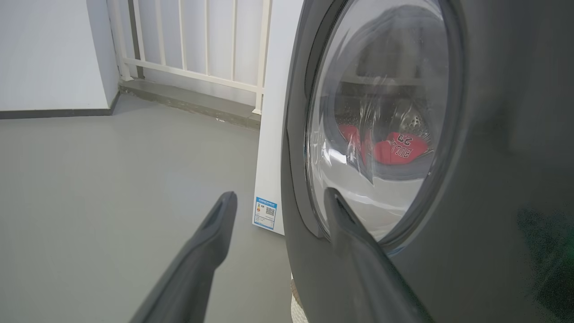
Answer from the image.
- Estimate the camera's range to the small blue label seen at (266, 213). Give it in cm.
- 62.6 cm
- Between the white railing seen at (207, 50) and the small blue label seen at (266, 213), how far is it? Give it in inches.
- 39.3 in
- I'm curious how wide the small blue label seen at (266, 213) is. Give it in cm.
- 6.7 cm
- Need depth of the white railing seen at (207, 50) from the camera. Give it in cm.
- 117.8 cm
